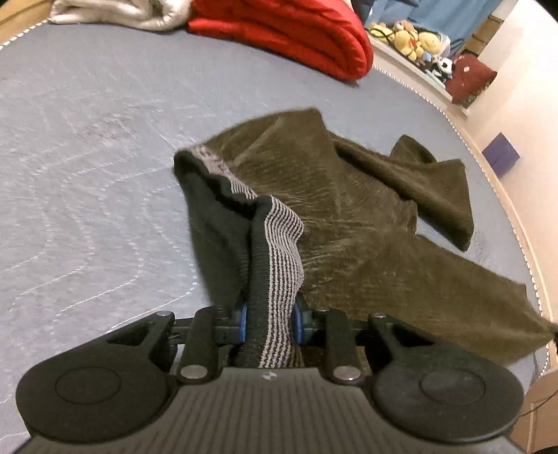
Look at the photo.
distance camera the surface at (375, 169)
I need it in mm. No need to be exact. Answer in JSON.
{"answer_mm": 381}
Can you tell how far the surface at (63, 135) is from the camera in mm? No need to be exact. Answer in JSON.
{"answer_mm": 223}
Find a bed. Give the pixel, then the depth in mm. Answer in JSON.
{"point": [87, 157], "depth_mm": 228}
